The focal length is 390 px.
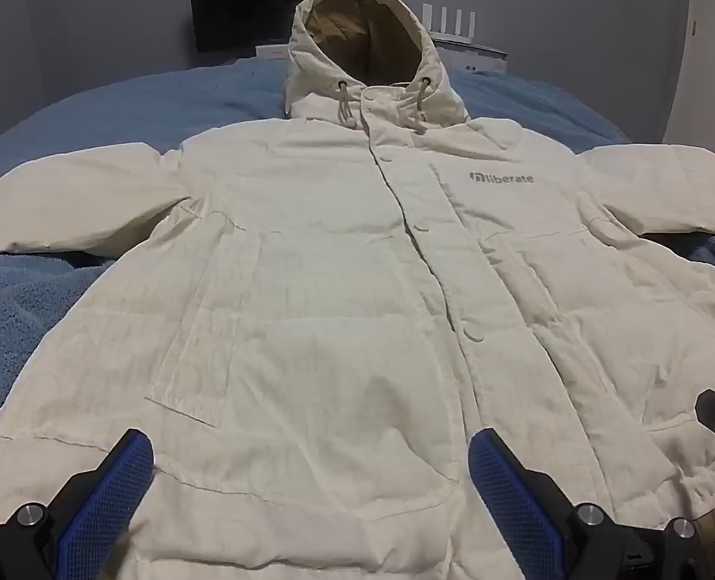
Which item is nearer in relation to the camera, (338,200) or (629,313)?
(629,313)

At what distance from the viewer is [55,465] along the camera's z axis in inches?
3.91

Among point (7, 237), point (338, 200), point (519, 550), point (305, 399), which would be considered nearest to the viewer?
point (519, 550)

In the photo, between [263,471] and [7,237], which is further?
[7,237]

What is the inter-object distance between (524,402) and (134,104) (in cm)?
87.5

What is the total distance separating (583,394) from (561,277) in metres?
0.121

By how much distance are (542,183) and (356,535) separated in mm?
434

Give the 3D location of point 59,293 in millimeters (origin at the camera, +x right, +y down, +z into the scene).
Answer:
(-177, -2, 183)

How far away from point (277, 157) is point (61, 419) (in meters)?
0.368

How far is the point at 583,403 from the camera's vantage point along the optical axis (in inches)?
7.34

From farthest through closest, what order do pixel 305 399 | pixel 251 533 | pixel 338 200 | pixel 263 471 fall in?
pixel 338 200, pixel 305 399, pixel 263 471, pixel 251 533

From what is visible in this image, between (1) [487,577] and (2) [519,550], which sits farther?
(1) [487,577]

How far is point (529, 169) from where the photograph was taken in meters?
0.444

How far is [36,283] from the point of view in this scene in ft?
0.579

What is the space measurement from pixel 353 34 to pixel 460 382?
1.910 feet

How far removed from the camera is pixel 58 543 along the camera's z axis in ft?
0.149

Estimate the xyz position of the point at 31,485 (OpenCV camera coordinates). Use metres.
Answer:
(-0.116, 0.068, 0.088)

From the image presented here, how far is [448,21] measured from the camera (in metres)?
1.429

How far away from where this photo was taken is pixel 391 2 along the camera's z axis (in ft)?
1.585

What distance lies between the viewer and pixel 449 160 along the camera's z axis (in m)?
0.455

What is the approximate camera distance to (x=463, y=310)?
252 millimetres

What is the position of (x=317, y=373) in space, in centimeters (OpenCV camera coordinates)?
(-1.9, 4.0, 18.4)

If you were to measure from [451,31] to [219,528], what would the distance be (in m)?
1.925
